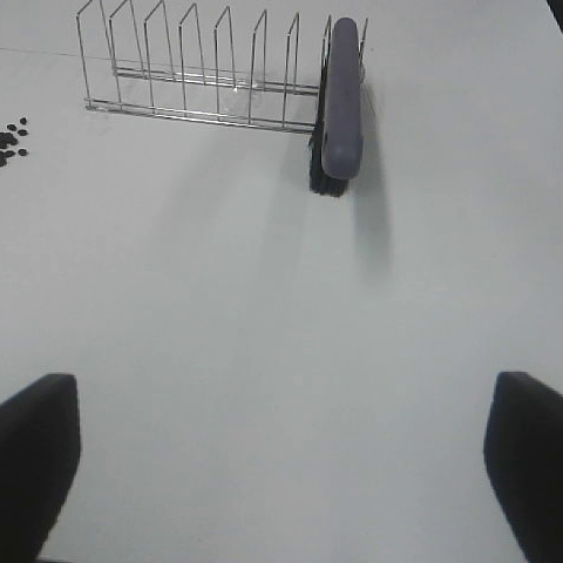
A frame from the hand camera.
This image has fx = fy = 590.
**Is the brush @ (337, 134) left or right of the gripper, and by how much?
A) 43 millimetres left
B) 43 millimetres right**
B

**From the tips of the fingers, how far forward along the approach axis is the brush @ (337, 134)?
A) 637 millimetres
B) 1332 millimetres
C) 304 millimetres**
C

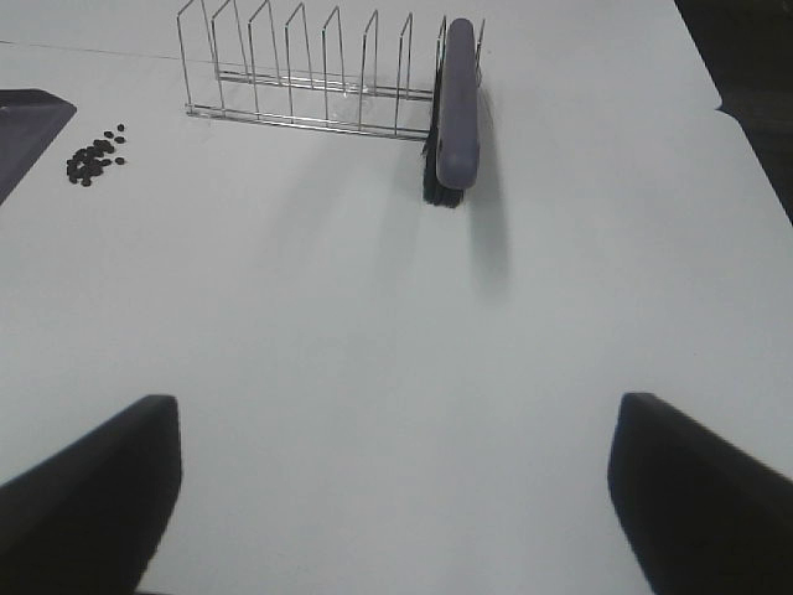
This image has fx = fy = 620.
**Is the brush @ (452, 139) left or right of the gripper, and by how much?
A) 43 millimetres left
B) 43 millimetres right**
B

**From the tips of the fingers, how far forward along the approach axis is the brush @ (452, 139)?
A) 307 millimetres
B) 610 millimetres
C) 1211 millimetres**
A

